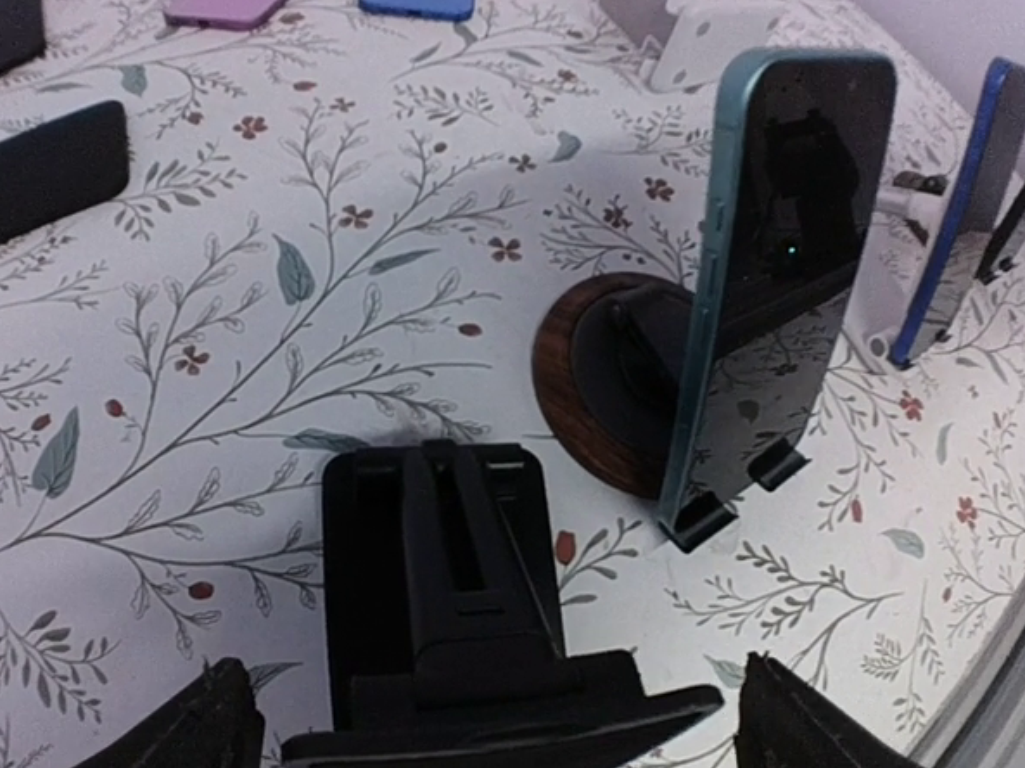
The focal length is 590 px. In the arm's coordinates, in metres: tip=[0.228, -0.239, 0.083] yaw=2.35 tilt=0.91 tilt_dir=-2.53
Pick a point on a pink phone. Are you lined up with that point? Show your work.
Pink phone: pixel (237, 18)
Going straight down, the gripper lands at: (498, 698)
Error right in the image: about -0.136 m
Error up in the image: about 0.317 m
Image right, in the arm's axes = (cos(yaw), sin(yaw)) = (cos(2.35), sin(2.35)) = (-0.703, 0.711)
Image up, in the arm's axes = (-sin(yaw), cos(yaw)) = (-0.711, -0.703)
Move = error right * image right + error up * image up = -0.136 * (-0.703, 0.711) + 0.317 * (-0.711, -0.703) = (-0.130, -0.320) m
Target = tip + move = (0.228, -0.239) + (-0.130, -0.320) = (0.098, -0.559) m
Distance to move = sqrt((-0.130)^2 + (-0.320)^2) = 0.345 m
Lined up (within 0.02 m)? 0.345 >= 0.02, so no
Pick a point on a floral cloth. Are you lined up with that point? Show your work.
Floral cloth: pixel (334, 253)
Going straight down, the gripper lands at: (498, 698)
Error right in the image: about -0.048 m
Error up in the image: about 0.152 m
Image right, in the arm's axes = (cos(yaw), sin(yaw)) = (cos(2.35), sin(2.35)) = (-0.703, 0.711)
Image up, in the arm's axes = (-sin(yaw), cos(yaw)) = (-0.711, -0.703)
Move = error right * image right + error up * image up = -0.048 * (-0.703, 0.711) + 0.152 * (-0.711, -0.703) = (-0.074, -0.141) m
Target = tip + move = (0.228, -0.239) + (-0.074, -0.141) = (0.154, -0.380) m
Distance to move = sqrt((-0.074)^2 + (-0.141)^2) = 0.159 m
Lined up (within 0.02 m)? 0.159 >= 0.02, so no
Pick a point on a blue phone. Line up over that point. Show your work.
Blue phone: pixel (937, 277)
Going straight down, the gripper lands at: (498, 698)
Error right in the image: about 0.188 m
Error up in the image: about 0.135 m
Image right, in the arm's axes = (cos(yaw), sin(yaw)) = (cos(2.35), sin(2.35)) = (-0.703, 0.711)
Image up, in the arm's axes = (-sin(yaw), cos(yaw)) = (-0.711, -0.703)
Move = error right * image right + error up * image up = 0.188 * (-0.703, 0.711) + 0.135 * (-0.711, -0.703) = (-0.228, 0.039) m
Target = tip + move = (0.228, -0.239) + (-0.228, 0.039) = (0.000, -0.200) m
Distance to move = sqrt((-0.228)^2 + 0.039^2) = 0.231 m
Lined up before the move (within 0.02 m)? 0.231 >= 0.02, so no
